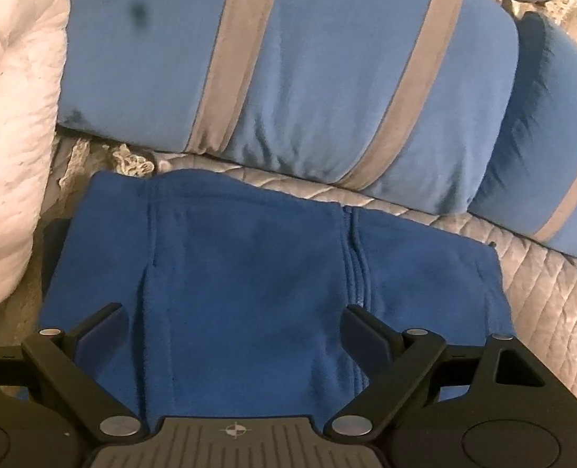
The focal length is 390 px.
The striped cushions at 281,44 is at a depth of 35.5 cm.
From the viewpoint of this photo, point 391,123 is 43.9 cm away.
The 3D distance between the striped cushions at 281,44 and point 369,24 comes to 10.0 cm.
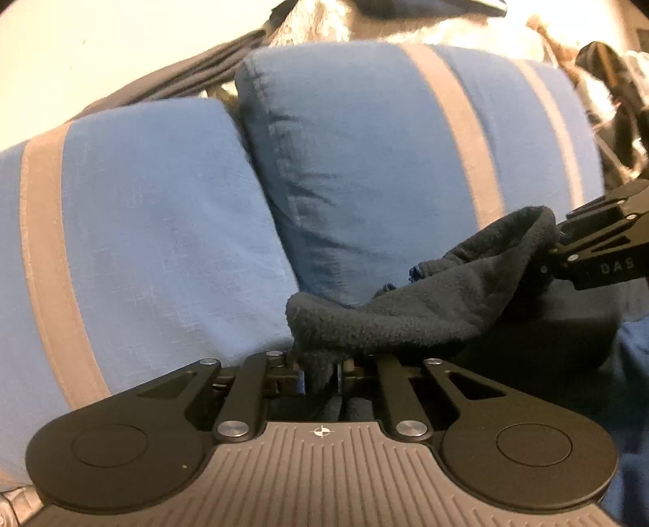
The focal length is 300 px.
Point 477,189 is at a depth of 25.9 cm.
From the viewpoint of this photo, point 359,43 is 25.0 cm away.
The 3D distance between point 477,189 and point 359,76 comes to 15.7 cm.
